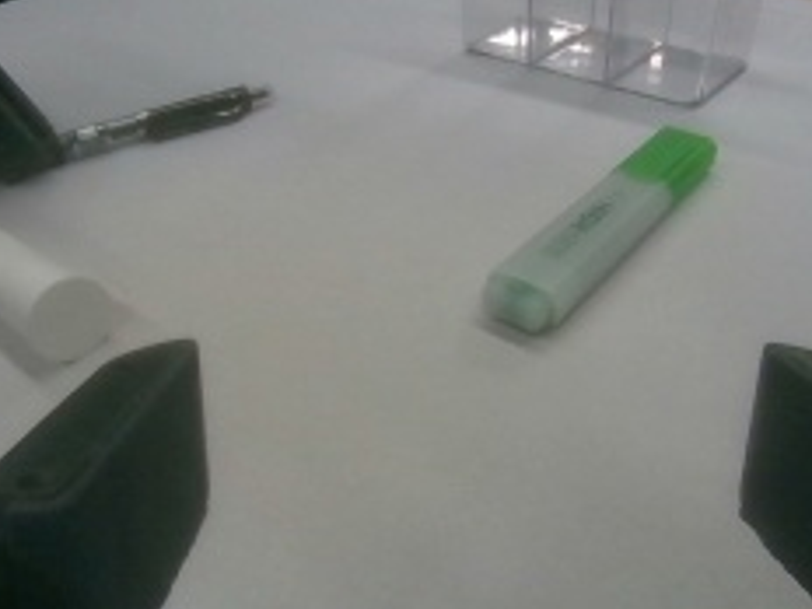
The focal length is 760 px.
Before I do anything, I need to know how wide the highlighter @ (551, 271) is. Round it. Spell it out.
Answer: One inch
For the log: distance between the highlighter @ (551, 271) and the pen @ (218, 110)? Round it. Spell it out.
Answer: Eight inches
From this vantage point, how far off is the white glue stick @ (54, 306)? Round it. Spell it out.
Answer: Nine inches
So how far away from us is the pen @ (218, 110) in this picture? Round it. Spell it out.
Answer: Fourteen inches
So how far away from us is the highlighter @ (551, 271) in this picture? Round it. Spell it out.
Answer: Nine inches
